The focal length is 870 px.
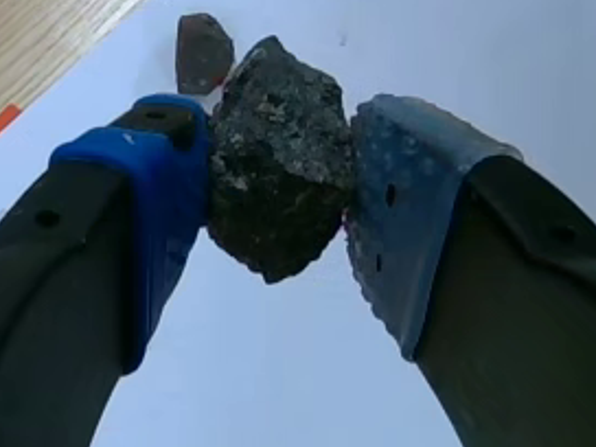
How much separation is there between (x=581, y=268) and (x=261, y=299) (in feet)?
0.577

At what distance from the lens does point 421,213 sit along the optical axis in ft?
0.398

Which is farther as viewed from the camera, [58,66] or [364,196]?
[58,66]

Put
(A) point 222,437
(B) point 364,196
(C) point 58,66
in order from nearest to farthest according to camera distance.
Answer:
1. (B) point 364,196
2. (A) point 222,437
3. (C) point 58,66

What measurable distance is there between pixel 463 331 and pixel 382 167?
0.028 m

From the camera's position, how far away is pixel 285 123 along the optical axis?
0.446 feet

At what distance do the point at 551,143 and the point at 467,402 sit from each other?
0.182 meters

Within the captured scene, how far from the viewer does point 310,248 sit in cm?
14.2

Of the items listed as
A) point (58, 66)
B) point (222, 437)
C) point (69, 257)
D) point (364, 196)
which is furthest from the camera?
point (58, 66)

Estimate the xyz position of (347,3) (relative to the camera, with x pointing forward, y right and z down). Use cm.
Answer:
(29.5, 1.7, -7.6)

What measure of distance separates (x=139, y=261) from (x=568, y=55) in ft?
0.713

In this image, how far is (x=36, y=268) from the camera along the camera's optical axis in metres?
0.089

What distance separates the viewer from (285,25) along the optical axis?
291 millimetres

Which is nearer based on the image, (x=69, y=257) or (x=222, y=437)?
(x=69, y=257)

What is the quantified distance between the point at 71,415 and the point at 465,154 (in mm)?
59

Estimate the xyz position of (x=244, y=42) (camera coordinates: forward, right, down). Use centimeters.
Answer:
(28.9, -1.8, -6.1)

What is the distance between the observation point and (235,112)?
137mm

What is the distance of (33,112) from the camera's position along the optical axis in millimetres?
277

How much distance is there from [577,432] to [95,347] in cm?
5.5

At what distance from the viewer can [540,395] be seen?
4.01 inches

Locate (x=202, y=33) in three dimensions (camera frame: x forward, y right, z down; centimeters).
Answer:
(27.2, -3.1, -6.1)

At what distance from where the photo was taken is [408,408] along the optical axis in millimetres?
260
